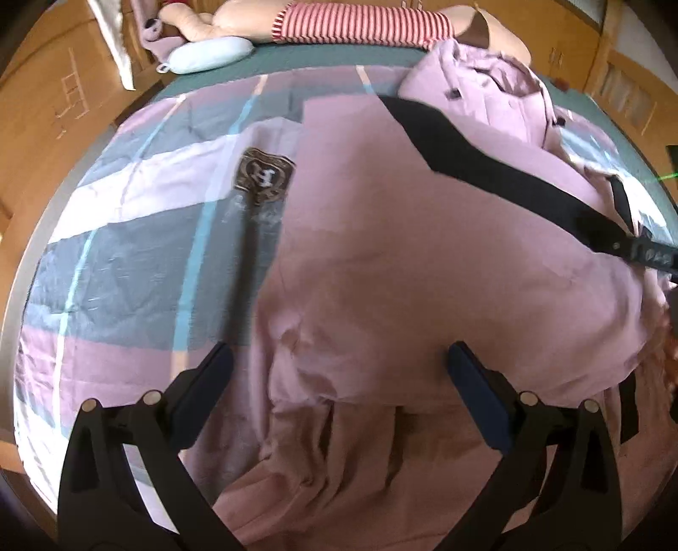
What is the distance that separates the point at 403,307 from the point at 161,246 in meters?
0.24

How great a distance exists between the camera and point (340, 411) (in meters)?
0.11

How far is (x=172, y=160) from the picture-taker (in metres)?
0.29

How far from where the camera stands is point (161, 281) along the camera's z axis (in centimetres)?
20.0

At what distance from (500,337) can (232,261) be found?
0.18 metres

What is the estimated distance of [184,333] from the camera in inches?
6.95

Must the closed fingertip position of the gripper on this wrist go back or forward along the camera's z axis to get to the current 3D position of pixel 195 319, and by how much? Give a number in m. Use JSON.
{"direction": "forward", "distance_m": 0.051}

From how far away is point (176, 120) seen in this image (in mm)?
359

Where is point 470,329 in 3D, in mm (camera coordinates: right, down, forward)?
(60, 27, 107)

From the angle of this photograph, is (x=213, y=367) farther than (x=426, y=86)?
No

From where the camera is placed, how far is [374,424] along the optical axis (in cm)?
10.9

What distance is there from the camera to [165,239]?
223 mm

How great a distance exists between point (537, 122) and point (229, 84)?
0.58m

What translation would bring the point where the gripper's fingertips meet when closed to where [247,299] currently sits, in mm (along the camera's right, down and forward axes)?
(-68, -14, 55)

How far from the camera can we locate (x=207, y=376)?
8.1cm

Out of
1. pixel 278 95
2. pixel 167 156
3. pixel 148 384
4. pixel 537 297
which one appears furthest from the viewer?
pixel 278 95

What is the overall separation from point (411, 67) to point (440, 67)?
29.4 centimetres

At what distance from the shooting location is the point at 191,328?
7.02 inches

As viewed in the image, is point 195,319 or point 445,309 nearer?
point 445,309

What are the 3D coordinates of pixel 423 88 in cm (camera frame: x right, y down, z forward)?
(10.8, -23.4, 26.4)

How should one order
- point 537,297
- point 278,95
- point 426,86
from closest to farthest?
point 537,297 → point 426,86 → point 278,95

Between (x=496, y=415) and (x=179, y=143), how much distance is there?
456 millimetres

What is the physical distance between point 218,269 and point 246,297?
0.130ft

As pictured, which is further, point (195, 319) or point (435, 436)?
point (195, 319)

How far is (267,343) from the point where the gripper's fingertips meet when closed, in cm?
3.8

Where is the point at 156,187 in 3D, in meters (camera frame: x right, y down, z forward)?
(-0.235, -0.107, 0.264)

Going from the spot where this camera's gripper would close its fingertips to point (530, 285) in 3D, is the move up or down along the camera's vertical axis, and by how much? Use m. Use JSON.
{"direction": "up", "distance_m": 0.027}
